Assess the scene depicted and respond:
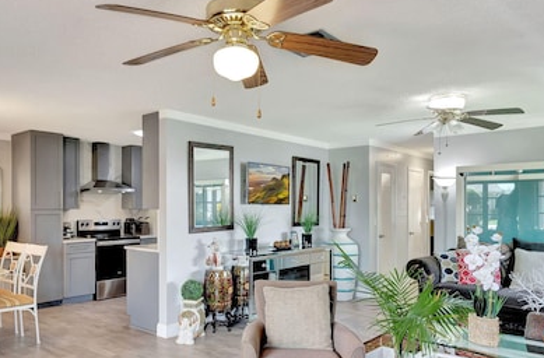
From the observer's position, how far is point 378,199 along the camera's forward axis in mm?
7252

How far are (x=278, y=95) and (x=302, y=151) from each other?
2780 mm

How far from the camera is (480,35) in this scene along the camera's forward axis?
2.78m

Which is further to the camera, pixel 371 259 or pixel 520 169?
pixel 371 259

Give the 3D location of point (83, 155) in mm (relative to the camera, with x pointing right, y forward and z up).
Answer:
(-3069, 6727, 367)

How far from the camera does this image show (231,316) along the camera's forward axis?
4.97m

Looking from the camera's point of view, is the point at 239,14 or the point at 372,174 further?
the point at 372,174

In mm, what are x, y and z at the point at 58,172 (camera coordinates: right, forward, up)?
(-3101, 5960, 86)

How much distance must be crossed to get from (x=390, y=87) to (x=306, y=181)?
3.19m

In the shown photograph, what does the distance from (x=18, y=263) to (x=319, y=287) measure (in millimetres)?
3408

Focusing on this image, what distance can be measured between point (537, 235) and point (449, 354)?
351 centimetres

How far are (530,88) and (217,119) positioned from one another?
316 centimetres

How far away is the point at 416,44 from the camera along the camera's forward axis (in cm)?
290

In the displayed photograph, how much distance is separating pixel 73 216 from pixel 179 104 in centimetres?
342

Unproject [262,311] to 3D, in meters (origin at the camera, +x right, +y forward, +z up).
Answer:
(-0.07, 2.87, -0.91)

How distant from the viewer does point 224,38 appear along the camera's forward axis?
209cm

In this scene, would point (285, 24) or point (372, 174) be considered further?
point (372, 174)

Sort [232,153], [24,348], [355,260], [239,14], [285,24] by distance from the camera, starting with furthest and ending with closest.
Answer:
[355,260] → [232,153] → [24,348] → [285,24] → [239,14]

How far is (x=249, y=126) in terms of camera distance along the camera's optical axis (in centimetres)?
566

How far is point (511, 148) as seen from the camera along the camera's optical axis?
5717 mm

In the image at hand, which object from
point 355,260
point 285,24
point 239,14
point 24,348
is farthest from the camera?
point 355,260

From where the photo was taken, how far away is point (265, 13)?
6.01 feet

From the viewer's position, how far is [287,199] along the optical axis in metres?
6.44
